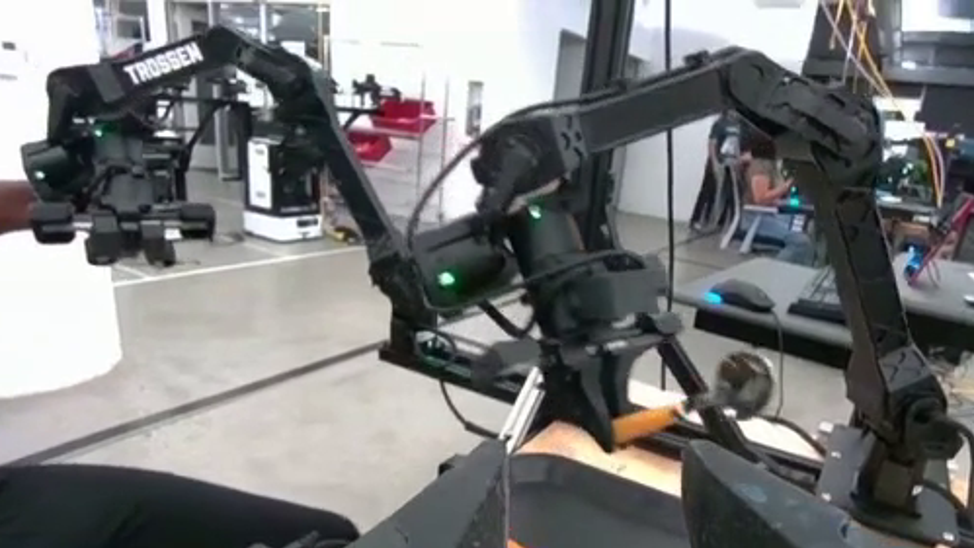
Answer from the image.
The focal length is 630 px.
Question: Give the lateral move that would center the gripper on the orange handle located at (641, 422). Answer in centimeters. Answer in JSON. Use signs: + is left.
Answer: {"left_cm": -6.6}

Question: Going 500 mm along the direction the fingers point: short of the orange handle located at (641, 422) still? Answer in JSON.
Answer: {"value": false}

